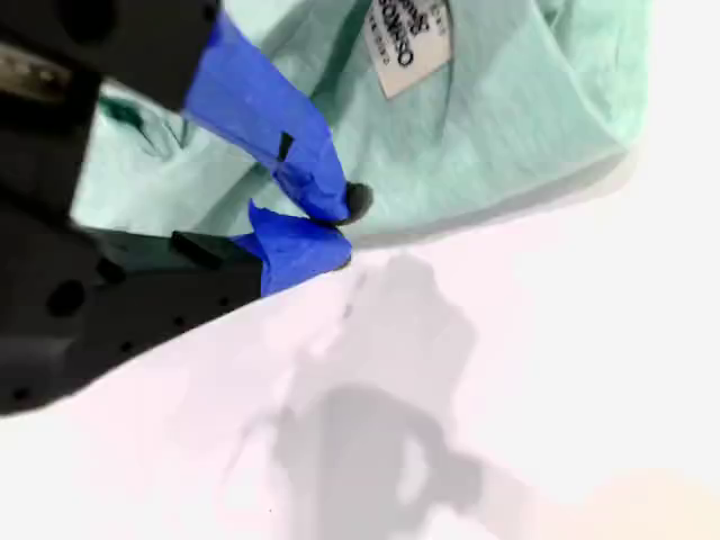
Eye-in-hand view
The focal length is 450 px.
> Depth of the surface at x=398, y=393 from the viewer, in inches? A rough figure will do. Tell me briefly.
Around 5 inches.
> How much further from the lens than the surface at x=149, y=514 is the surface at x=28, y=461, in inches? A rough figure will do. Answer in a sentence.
My estimate is 2 inches.
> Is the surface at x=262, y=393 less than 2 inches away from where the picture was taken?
No.
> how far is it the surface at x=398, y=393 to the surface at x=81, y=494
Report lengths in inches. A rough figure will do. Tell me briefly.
Somewhere around 6 inches.
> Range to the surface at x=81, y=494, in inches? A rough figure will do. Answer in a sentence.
That's 7 inches.
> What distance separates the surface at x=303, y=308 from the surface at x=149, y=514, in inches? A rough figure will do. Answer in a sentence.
It's about 4 inches.
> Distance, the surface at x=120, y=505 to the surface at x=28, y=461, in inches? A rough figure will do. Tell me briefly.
Roughly 3 inches.
